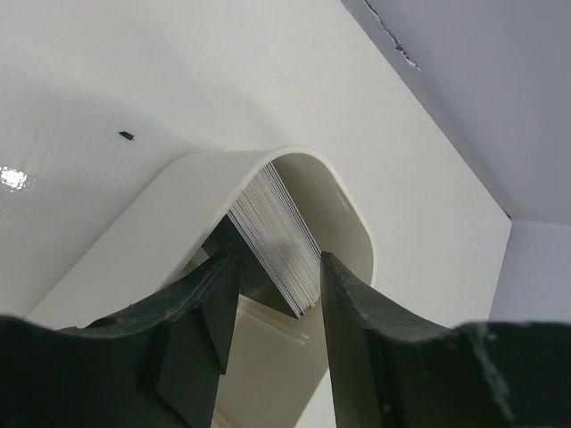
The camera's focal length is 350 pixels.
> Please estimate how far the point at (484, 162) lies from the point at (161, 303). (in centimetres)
My estimate is 48.5 cm.
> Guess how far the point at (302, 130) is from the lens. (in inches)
Its depth is about 9.6 in.
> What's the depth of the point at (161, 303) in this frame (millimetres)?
Approximately 87 mm.
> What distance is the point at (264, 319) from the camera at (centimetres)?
The point at (264, 319) sits about 19.9 cm away.
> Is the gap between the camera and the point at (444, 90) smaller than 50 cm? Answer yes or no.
Yes.
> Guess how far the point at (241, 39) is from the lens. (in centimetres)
It's 20.1 cm away.
